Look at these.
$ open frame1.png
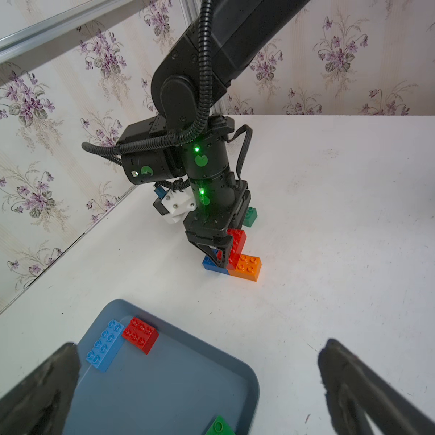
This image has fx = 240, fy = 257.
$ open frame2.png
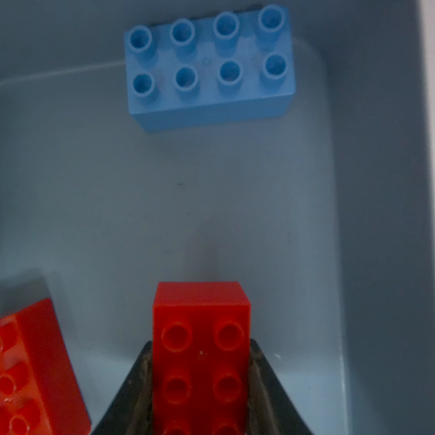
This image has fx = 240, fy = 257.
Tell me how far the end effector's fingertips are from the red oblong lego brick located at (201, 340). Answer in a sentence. Distance from the claw tips to the red oblong lego brick located at (201, 340) is estimated at 0.021 m.
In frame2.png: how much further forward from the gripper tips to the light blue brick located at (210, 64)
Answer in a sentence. Measured along the approach axis, the fingertips are short of the light blue brick located at (210, 64) by 0.043 m.
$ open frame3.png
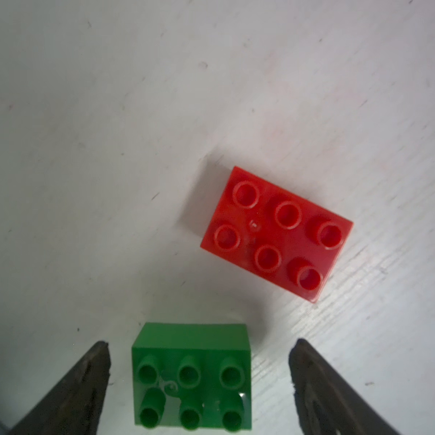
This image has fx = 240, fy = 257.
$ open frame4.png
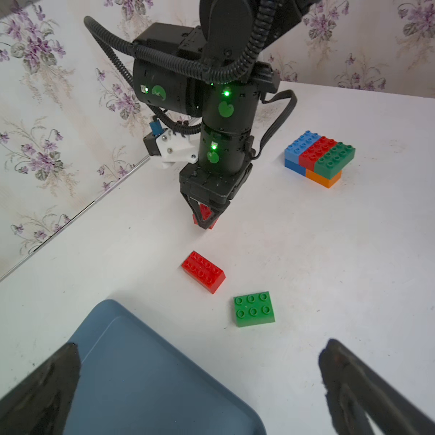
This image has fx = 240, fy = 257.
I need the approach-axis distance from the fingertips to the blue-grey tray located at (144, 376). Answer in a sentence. Ignoring sideways offset, the blue-grey tray located at (144, 376) is ahead of the fingertips along the tool axis by 0.132 m.
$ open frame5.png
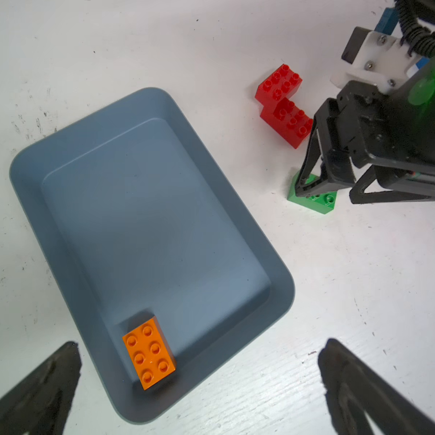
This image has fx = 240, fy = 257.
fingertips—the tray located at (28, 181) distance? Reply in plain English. Distance from the fingertips to the tray located at (28, 181): 0.265 m.
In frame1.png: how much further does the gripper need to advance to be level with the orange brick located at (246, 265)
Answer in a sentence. Moving straight along its axis, the tool tip reaches the level of the orange brick located at (246, 265) after 0.256 m.
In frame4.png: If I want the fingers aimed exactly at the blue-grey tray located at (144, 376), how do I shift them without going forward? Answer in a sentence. The lateral and vertical move bringing the gripper in line with the blue-grey tray located at (144, 376) is 0.075 m left and 0.232 m down.
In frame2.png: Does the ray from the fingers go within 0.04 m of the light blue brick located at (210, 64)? Nope.
